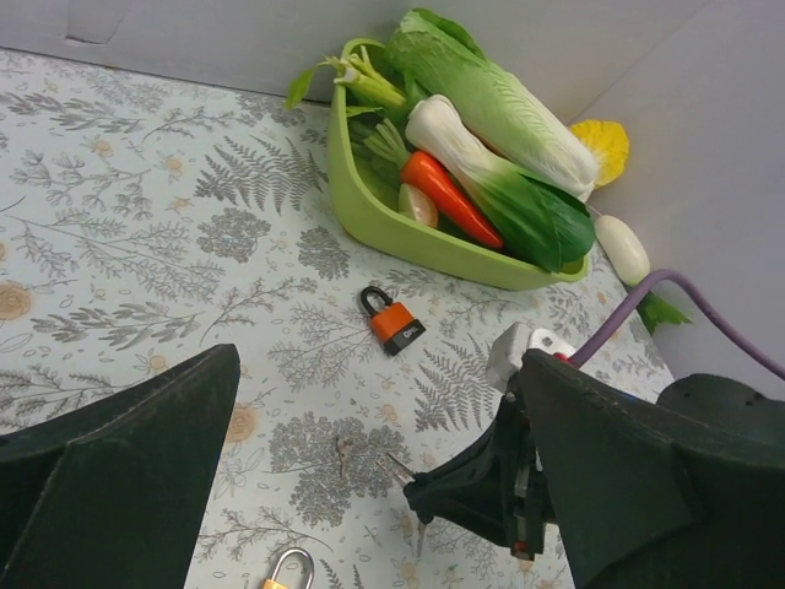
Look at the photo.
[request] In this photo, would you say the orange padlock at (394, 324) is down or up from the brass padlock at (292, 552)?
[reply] up
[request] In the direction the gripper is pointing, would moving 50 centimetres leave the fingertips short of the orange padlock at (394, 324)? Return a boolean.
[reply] False
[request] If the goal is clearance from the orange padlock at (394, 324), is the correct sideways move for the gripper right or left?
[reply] left
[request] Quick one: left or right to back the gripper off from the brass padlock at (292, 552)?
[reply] right
